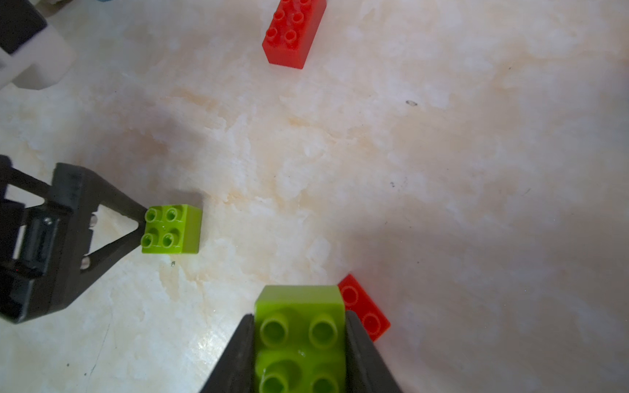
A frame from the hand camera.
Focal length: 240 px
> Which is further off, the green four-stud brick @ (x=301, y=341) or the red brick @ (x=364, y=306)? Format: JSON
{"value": "red brick"}
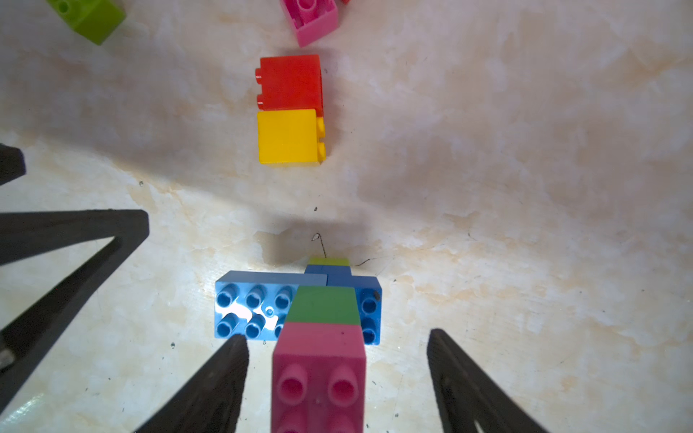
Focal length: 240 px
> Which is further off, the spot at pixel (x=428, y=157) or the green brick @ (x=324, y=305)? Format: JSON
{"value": "spot at pixel (x=428, y=157)"}
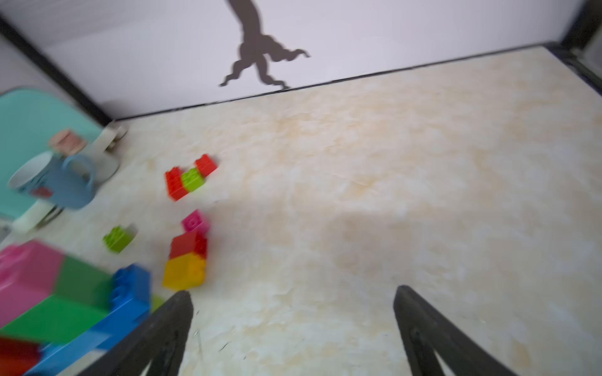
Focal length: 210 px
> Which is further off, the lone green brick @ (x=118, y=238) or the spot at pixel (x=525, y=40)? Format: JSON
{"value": "spot at pixel (x=525, y=40)"}
